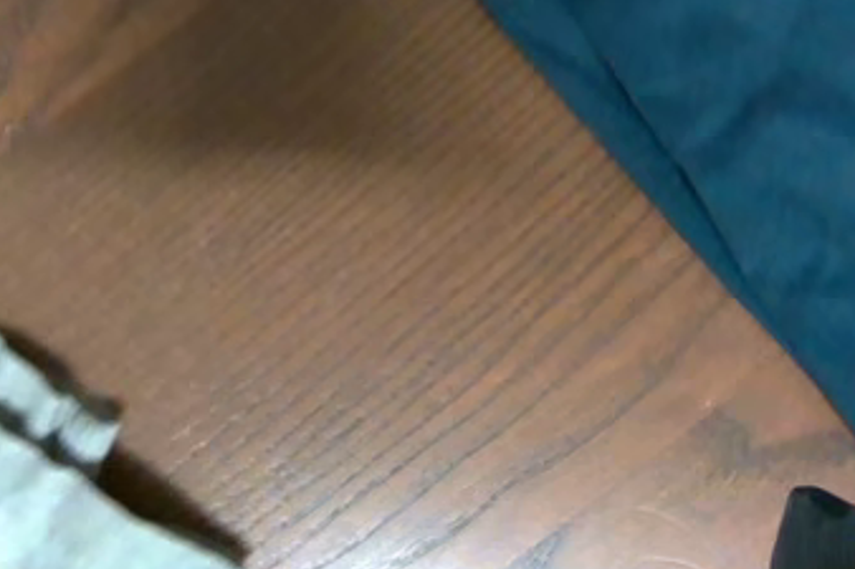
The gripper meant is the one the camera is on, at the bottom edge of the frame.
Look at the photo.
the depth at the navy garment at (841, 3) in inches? Approx. 9.0 inches
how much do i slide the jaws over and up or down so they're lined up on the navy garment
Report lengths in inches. 5.2 inches to the right and 1.7 inches up
